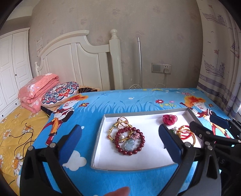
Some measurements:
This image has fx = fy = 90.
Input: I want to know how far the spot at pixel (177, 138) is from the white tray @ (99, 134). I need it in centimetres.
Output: The distance from the spot at pixel (177, 138) to the white tray @ (99, 134) is 18.2 centimetres.
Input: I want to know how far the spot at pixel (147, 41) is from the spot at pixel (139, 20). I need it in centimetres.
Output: The distance from the spot at pixel (147, 41) to the spot at pixel (139, 20) is 20.0 centimetres.
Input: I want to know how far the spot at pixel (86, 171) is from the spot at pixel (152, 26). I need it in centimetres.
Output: The distance from the spot at pixel (86, 171) to the spot at pixel (152, 26) is 91.0 centimetres.
